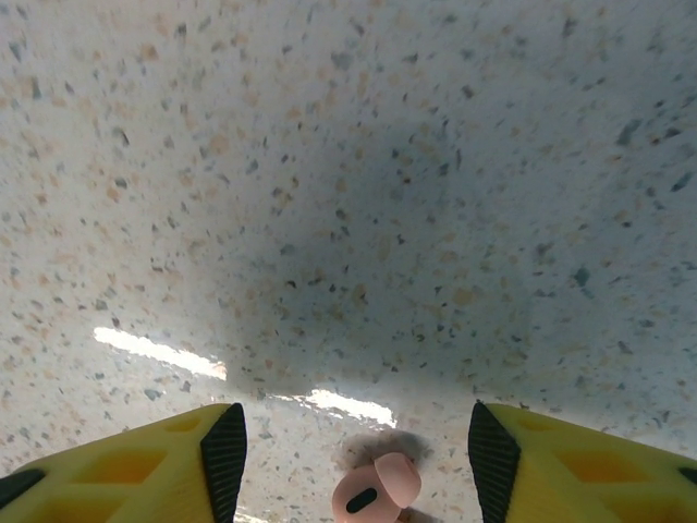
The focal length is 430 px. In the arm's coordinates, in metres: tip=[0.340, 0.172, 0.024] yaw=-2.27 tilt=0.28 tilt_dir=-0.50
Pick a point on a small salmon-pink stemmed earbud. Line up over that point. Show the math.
Small salmon-pink stemmed earbud: at (374, 493)
Going straight down, the gripper lands at: (359, 393)
Error right in the picture ~ 0.004 m
Error up in the picture ~ -0.022 m
Picture right, in the arm's axes = (cos(yaw), sin(yaw)) = (cos(-2.27), sin(-2.27)) = (-0.644, -0.765)
Picture up, in the arm's axes = (-sin(yaw), cos(yaw)) = (0.765, -0.644)
Move = error right * picture right + error up * picture up = 0.004 * (-0.644, -0.765) + (-0.022) * (0.765, -0.644) = (-0.019, 0.011) m
Goal = tip + move = (0.340, 0.172) + (-0.019, 0.011) = (0.321, 0.183) m
Length of the move = sqrt((-0.019)**2 + 0.011**2) = 0.022 m
Lined up already (within 0.02 m)? 0.022 >= 0.02, so no
